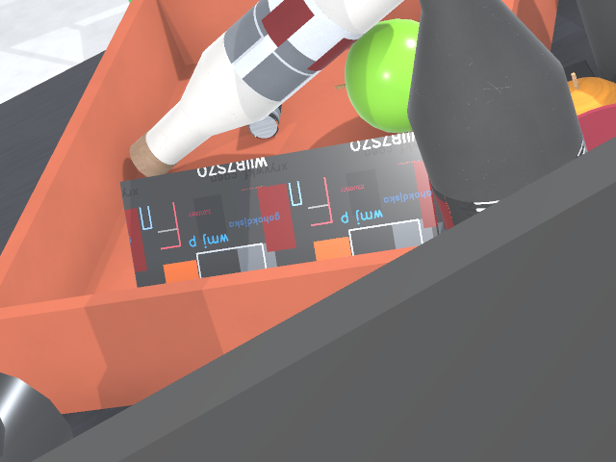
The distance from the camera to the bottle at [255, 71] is 1180 mm.
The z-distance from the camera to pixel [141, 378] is 1061 mm.
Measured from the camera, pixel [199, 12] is 1366 mm away.
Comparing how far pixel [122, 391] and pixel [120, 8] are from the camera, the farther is pixel [120, 8].
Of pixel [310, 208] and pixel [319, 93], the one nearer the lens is pixel [310, 208].
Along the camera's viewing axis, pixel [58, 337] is 1053 mm out.
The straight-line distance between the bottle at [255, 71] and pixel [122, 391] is 236 mm.
